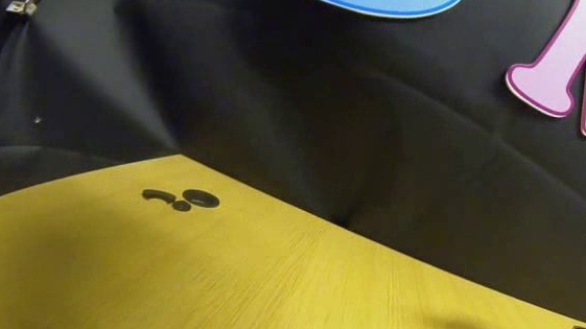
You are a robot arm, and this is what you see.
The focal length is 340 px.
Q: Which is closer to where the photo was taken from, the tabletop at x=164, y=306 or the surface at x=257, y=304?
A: tabletop at x=164, y=306
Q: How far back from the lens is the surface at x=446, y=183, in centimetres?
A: 45.1
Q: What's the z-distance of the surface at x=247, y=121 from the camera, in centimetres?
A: 52.3
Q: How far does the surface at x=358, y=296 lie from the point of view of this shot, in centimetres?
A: 33.1
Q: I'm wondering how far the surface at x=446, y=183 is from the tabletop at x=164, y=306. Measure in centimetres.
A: 40.8
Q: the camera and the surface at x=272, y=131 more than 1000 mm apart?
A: no
